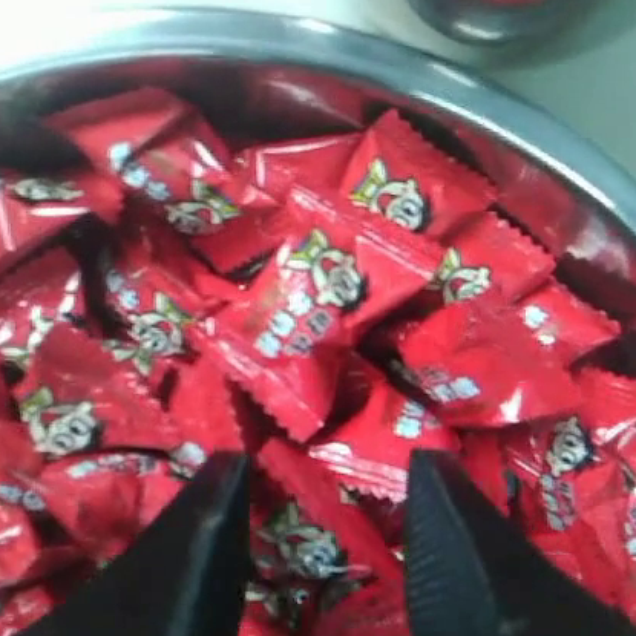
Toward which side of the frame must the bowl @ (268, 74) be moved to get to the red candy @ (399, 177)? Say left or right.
right
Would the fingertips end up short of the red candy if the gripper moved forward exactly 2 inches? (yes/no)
no
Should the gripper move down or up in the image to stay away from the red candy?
down
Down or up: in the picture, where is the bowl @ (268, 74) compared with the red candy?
up
